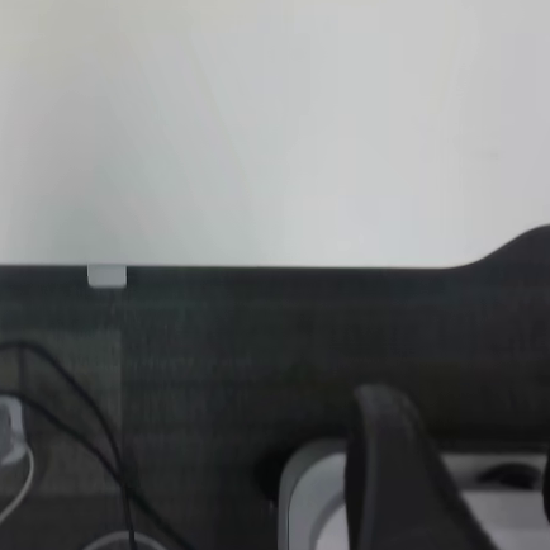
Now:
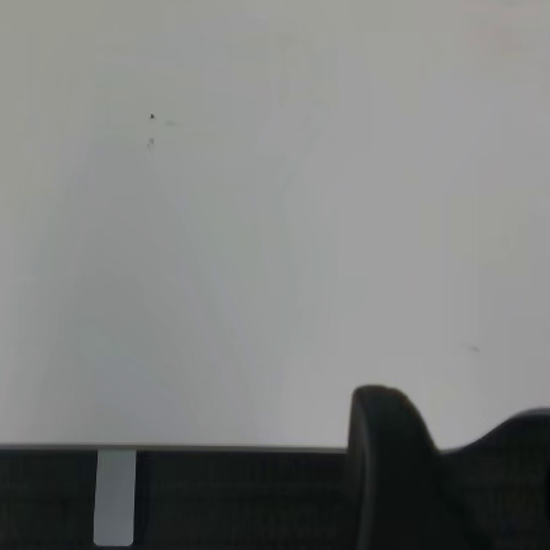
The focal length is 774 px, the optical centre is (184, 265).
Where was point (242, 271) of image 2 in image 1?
[242, 69]
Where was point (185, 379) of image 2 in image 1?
[177, 195]
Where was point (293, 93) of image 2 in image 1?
out of view
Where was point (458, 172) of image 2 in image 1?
out of view
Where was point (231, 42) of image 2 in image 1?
out of view
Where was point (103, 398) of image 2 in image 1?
[89, 216]
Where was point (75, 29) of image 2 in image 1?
out of view
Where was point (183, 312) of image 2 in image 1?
[174, 118]
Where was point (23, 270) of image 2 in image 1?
out of view
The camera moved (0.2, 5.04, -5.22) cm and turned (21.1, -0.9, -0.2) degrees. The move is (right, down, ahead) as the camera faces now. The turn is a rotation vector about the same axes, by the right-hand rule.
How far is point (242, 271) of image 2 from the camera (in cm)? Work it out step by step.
In image 1: (242, 69)
Lens distortion: small
Without the rotation = (242, 69) rotated by (-21.1, 0.9, 0.2) degrees = (253, 359)
Disparity in y = 359 - 271 = 88 px
Pixels from centre = 359 - 265 = 94 px
Depth = (focal length × move down - pixels from centre × move ahead) / disparity = (774 × 5.04 - 94 × (-5.22)) / 88 = (3900.96 - (-490.68)) / 88 = 4391.64 / 88 = 49.9 cm
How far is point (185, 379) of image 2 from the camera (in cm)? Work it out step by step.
In image 1: (177, 195)
Lens distortion: small
Without the rotation = (177, 195) rotated by (-21.1, 0.9, 0.2) degrees = (189, 486)
Disparity in y = 486 - 379 = 107 px
Pixels from centre = 486 - 265 = 221 px
Depth = (focal length × move down - pixels from centre × move ahead) / disparity = (774 × 5.04 - 221 × (-5.22)) / 107 = (3900.96 - (-1153.62)) / 107 = 5054.58 / 107 = 47.2 cm
